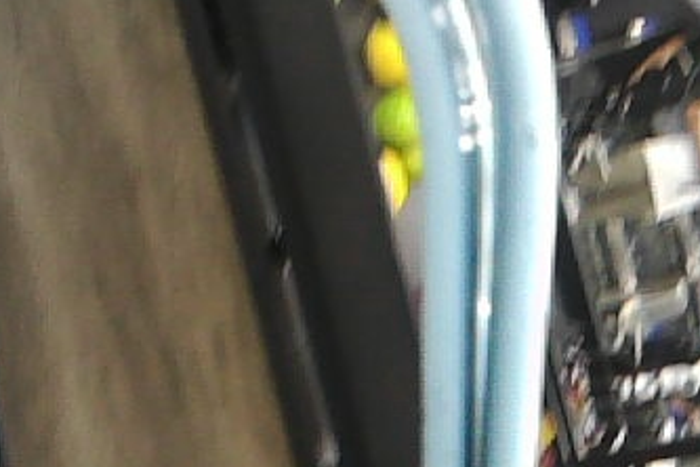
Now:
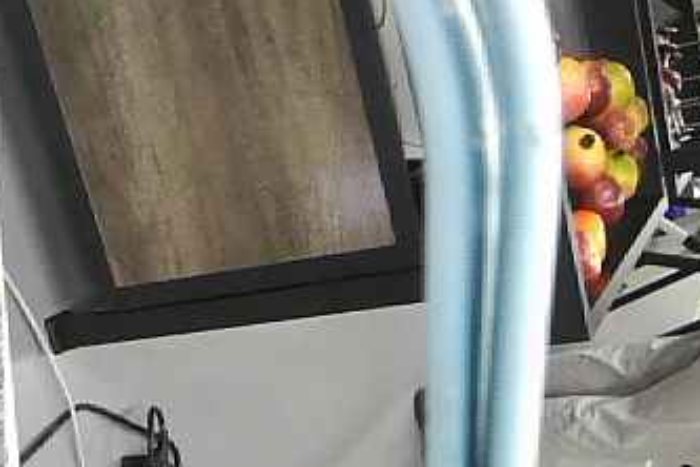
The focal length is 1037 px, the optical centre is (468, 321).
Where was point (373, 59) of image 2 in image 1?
[296, 403]
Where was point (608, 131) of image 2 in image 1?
hidden
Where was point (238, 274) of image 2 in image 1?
out of view
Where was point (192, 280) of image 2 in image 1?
out of view
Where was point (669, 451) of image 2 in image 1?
out of view
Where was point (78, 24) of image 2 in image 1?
[29, 378]
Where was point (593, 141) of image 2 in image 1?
hidden
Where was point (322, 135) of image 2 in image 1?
out of view
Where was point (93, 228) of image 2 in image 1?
out of view
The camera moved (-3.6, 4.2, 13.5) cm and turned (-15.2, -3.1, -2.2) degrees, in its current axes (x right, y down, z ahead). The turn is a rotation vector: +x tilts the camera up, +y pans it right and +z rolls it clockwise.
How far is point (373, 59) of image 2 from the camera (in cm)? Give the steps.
In image 1: (296, 403)
Lens distortion: small
With the camera's turn undone = (296, 403) rotated by (15.2, 3.1, 2.2) degrees = (354, 120)
Shift in y = 120 - 59 = 61 px
Pixels from centre = 120 - 321 = -201 px
Depth = (focal length * move down - pixels from centre * move ahead) / shift = (1037 * 4.2 - (-201) * 13.5) / 61 = (4355.4 - (-2713.5)) / 61 = 7068.9 / 61 = 115.9 cm
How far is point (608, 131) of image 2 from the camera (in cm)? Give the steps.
In image 1: hidden, so can't triangulate
Estimated depth: about 142.8 cm
